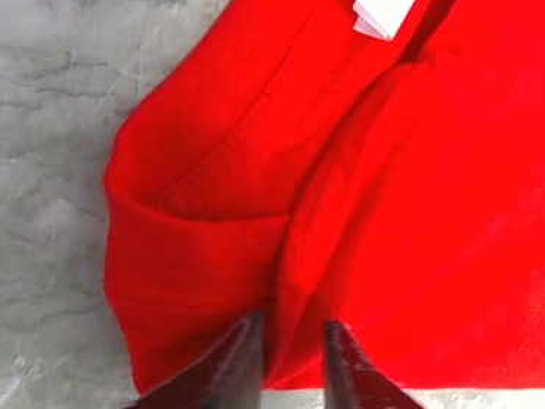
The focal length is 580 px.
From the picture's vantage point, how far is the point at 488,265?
0.598ft

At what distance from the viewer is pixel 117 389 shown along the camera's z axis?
0.515ft

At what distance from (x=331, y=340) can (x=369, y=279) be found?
0.03 m

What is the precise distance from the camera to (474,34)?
0.15 metres

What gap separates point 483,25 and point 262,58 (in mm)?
62

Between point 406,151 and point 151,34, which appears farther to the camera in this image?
point 406,151

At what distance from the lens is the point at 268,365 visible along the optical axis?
16.1 cm

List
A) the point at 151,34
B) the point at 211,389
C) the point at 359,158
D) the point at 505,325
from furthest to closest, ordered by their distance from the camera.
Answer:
the point at 505,325 > the point at 359,158 > the point at 151,34 > the point at 211,389

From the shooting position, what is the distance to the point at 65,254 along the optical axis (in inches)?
5.47

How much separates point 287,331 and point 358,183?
0.148 ft

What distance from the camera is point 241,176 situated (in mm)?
146

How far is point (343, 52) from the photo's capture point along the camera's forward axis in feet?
0.48

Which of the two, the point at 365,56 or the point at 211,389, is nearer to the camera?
the point at 211,389

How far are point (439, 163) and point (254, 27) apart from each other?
0.06m

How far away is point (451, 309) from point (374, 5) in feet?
0.33

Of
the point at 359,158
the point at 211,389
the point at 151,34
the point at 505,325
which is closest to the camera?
the point at 211,389

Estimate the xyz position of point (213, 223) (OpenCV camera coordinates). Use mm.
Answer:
(-14, 5, 144)

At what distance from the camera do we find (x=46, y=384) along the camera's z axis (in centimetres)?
14.8

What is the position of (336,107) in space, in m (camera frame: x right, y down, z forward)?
(0.016, -0.025, 0.150)

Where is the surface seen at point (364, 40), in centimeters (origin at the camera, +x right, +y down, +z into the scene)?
(2.3, -4.0, 14.5)

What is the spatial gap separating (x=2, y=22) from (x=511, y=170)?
138 mm

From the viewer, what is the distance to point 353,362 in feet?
0.39
